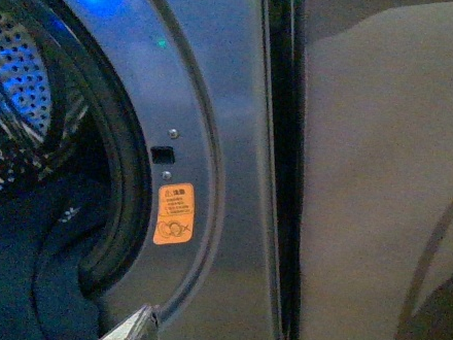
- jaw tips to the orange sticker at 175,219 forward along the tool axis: 218 millimetres.
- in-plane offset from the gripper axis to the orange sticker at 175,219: 97 millimetres to the left / 101 millimetres down.
